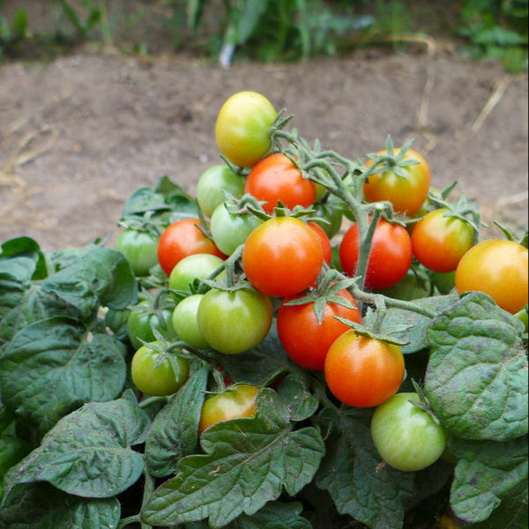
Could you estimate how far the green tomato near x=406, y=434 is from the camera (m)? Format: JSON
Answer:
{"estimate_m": 0.377}
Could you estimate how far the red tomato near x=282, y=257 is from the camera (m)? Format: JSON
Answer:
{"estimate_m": 0.380}
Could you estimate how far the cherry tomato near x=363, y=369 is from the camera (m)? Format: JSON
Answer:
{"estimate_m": 0.374}
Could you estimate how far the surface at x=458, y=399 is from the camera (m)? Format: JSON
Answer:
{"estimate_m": 0.365}
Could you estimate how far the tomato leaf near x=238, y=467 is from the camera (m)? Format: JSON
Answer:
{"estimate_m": 0.396}
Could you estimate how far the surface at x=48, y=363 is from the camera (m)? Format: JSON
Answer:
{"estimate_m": 0.468}
